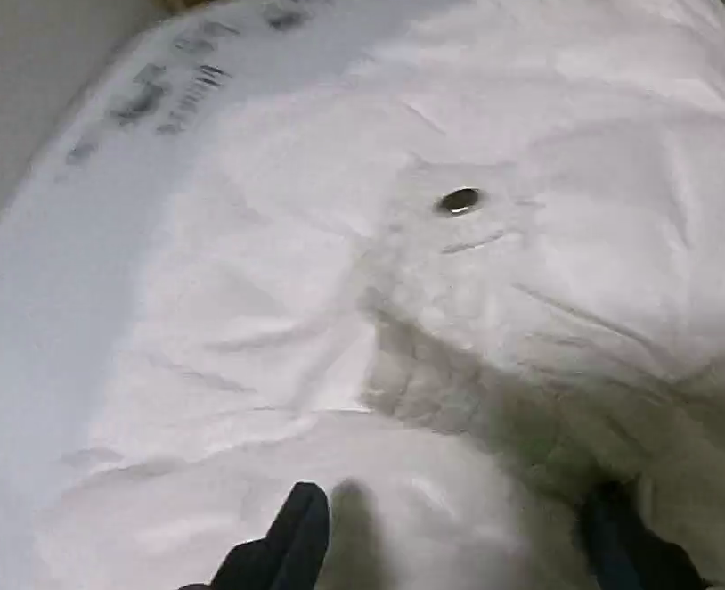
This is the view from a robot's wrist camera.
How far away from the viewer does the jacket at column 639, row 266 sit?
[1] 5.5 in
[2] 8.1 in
[1] 5.5 in
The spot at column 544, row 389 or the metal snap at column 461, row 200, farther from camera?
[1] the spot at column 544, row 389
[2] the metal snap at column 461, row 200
[2] the metal snap at column 461, row 200
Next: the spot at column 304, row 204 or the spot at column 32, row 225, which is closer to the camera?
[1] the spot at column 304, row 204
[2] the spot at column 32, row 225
[1] the spot at column 304, row 204
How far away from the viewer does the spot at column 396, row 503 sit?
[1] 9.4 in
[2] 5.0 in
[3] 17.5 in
[2] 5.0 in
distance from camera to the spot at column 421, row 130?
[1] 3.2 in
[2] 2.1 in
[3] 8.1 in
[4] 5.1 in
[3] 8.1 in
